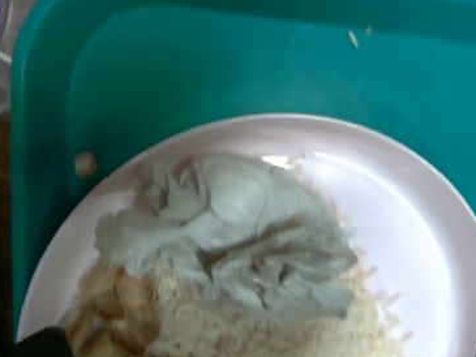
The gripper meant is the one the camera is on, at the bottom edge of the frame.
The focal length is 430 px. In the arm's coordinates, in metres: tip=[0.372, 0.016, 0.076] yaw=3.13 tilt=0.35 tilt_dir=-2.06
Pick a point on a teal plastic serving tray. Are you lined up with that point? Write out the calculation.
Teal plastic serving tray: pixel (164, 48)
Going straight down, the gripper lands at: (252, 295)
Gap right in the picture ≈ -0.028 m
Gap up in the picture ≈ 0.080 m
Picture right, in the arm's axes = (cos(yaw), sin(yaw)) = (cos(3.13), sin(3.13)) = (-1.000, 0.012)
Picture up, in the arm's axes = (-sin(yaw), cos(yaw)) = (-0.012, -1.000)
Move = gap right × picture right + gap up × picture up = -0.028 × (-1.000, 0.012) + 0.080 × (-0.012, -1.000) = (0.027, -0.080) m
Goal = tip + move = (0.372, 0.016) + (0.027, -0.080) = (0.399, -0.064) m
Distance to move = √(0.027² + (-0.080)²) = 0.084 m
Lined up (within 0.02 m)? 0.084 ≥ 0.02, so no
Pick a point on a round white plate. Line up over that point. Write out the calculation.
Round white plate: pixel (420, 235)
Going straight down, the gripper lands at: (252, 295)
Gap right in the picture ≈ 0.075 m
Gap up in the picture ≈ 0.009 m
Picture right, in the arm's axes = (cos(yaw), sin(yaw)) = (cos(3.13), sin(3.13)) = (-1.000, 0.012)
Picture up, in the arm's axes = (-sin(yaw), cos(yaw)) = (-0.012, -1.000)
Move = gap right × picture right + gap up × picture up = 0.075 × (-1.000, 0.012) + 0.009 × (-0.012, -1.000) = (-0.075, -0.008) m
Goal = tip + move = (0.372, 0.016) + (-0.075, -0.008) = (0.297, 0.008) m
Distance to move = √((-0.075)² + (-0.008)²) = 0.075 m
Lined up before the move (within 0.02 m)? 0.075 ≥ 0.02, so no
